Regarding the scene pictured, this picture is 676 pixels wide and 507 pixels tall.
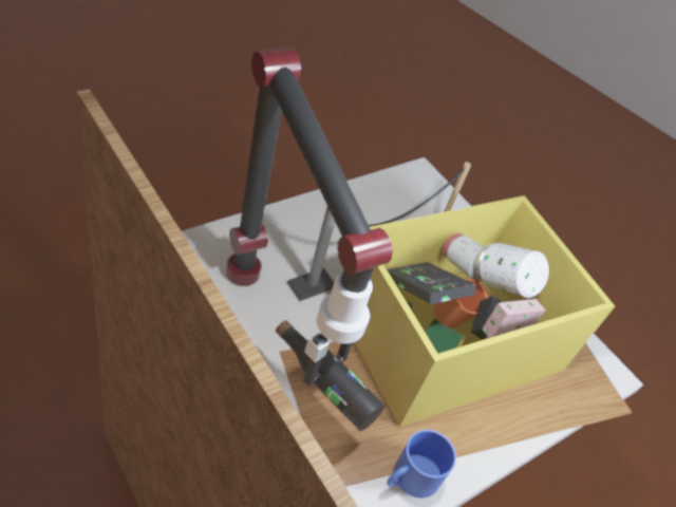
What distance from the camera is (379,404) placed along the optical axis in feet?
3.786

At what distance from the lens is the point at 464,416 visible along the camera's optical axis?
1344mm

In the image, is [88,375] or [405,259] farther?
[88,375]

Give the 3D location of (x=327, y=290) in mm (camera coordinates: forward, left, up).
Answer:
(1480, 21, -79)

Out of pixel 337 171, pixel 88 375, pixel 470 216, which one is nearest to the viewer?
pixel 337 171

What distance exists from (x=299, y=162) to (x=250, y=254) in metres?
1.570

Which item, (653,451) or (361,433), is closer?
(361,433)

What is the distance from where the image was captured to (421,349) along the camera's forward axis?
1.173 metres

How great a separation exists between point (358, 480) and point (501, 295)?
56.9cm

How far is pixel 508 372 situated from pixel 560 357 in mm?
136

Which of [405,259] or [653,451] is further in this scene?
[653,451]

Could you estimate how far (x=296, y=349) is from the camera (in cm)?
122.1

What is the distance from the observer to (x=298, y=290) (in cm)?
144.9

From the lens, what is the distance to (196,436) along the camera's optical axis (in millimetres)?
1165

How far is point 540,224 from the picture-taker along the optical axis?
4.694 ft

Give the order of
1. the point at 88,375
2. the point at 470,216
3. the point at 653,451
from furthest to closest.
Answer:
the point at 653,451 → the point at 88,375 → the point at 470,216

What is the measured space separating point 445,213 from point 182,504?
78.3 cm

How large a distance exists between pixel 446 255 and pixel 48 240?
60.29 inches

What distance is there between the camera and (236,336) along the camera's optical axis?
88.4cm

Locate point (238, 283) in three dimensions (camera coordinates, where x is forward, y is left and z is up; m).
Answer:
(1.436, 0.203, -0.061)

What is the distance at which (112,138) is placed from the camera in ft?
3.538

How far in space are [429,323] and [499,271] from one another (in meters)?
0.231

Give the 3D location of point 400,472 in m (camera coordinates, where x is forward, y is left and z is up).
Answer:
(1.162, -0.103, -0.361)
